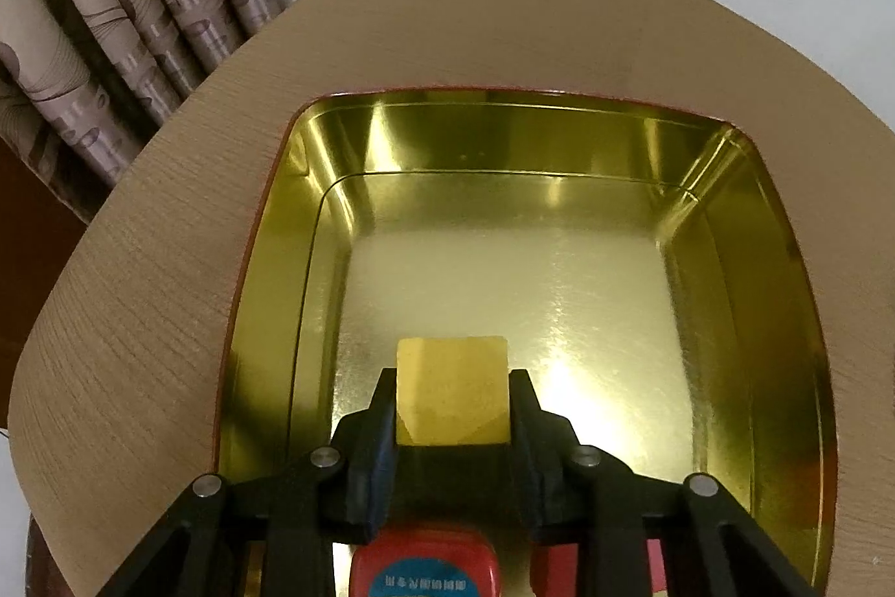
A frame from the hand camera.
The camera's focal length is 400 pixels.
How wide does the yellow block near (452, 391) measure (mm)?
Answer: 29 mm
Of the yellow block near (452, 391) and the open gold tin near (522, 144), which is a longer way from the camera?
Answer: the open gold tin
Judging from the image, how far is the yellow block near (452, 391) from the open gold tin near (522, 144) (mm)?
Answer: 97 mm
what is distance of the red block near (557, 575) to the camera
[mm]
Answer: 91 mm
